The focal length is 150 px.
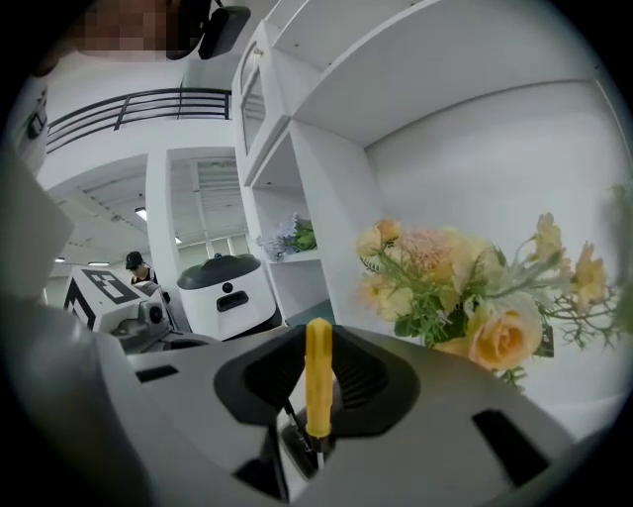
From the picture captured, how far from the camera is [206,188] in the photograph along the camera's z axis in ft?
7.526

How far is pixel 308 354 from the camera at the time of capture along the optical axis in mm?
101

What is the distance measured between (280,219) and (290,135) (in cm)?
27.2

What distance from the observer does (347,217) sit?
27.7cm

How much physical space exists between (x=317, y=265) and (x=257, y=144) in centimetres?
43.0

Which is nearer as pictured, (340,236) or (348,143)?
(340,236)

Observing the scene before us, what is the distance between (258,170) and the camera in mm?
361

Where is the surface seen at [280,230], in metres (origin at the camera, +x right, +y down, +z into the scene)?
(-0.100, -0.059, 0.379)

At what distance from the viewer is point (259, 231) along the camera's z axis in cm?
43.9

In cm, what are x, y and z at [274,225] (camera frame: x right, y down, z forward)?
(-14.3, -8.8, 46.3)

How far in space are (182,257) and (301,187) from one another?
571.3 centimetres

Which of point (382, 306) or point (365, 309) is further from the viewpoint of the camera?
point (365, 309)

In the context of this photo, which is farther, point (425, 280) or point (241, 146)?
point (241, 146)

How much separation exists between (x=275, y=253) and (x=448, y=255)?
0.313 meters

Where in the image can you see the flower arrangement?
[465, 298]

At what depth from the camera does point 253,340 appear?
7.6 cm

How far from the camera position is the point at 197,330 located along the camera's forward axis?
58.6 cm

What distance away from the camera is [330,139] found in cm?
27.2

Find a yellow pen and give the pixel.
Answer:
[316,375]
